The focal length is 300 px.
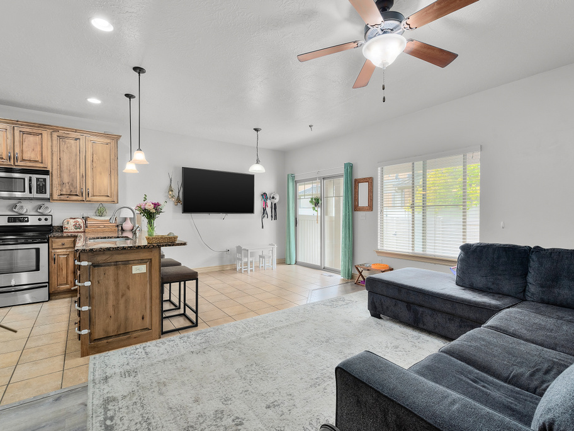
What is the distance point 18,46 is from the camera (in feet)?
8.73

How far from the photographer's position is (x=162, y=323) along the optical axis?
3122 mm

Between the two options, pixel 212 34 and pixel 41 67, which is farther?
pixel 41 67

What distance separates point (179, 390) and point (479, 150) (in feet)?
13.4

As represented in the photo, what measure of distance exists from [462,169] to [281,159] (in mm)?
4114

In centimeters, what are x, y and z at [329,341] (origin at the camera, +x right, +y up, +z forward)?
(39, -116, 275)

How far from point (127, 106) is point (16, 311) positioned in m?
2.98

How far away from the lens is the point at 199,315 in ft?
11.5

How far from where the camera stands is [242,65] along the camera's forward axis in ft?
10.1

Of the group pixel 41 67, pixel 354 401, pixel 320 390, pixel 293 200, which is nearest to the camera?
pixel 354 401

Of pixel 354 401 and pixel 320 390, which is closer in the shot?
pixel 354 401

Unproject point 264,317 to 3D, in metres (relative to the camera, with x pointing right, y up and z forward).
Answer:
(-0.25, -1.15, 3.34)

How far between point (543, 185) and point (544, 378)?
2.65 m

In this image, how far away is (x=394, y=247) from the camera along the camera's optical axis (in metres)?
4.77

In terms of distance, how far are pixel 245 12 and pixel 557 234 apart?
3.69 meters

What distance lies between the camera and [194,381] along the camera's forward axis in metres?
2.11

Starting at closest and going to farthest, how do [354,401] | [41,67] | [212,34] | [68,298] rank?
[354,401] < [212,34] < [41,67] < [68,298]

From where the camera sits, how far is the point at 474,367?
1533 millimetres

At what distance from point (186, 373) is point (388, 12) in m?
2.93

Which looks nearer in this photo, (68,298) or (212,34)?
(212,34)

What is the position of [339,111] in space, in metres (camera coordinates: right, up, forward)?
(0.78, 1.54, 4.44)

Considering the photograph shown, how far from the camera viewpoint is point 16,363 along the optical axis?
2405 millimetres

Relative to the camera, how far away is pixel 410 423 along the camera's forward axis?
0.93m
